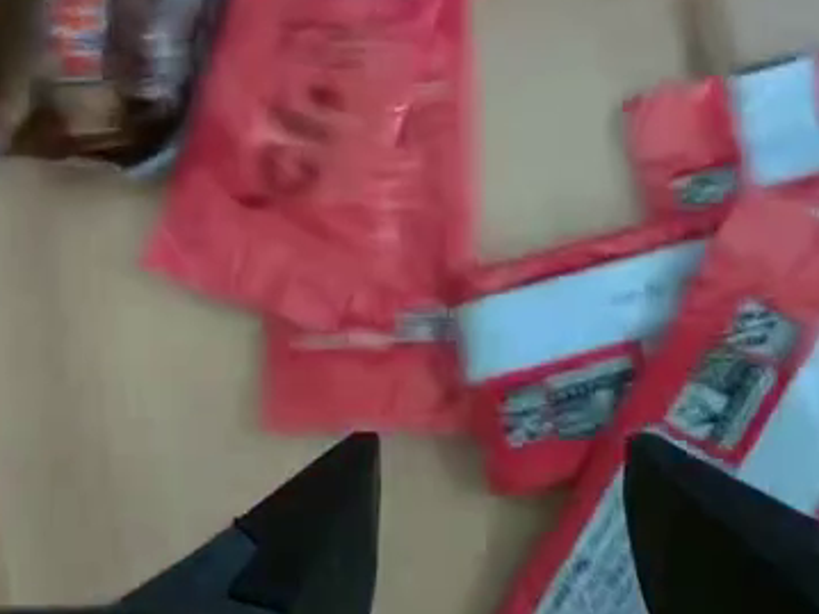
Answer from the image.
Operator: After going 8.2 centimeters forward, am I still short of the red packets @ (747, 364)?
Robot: No.
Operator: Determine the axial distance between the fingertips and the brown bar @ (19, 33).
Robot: 6.6 centimeters.
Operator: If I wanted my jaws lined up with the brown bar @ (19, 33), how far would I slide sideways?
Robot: 9.9 centimeters to the left.
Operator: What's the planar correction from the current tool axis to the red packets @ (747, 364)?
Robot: 4.8 centimeters to the right, 0.1 centimeters up.
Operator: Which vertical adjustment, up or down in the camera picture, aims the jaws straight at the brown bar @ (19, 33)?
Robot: Up.
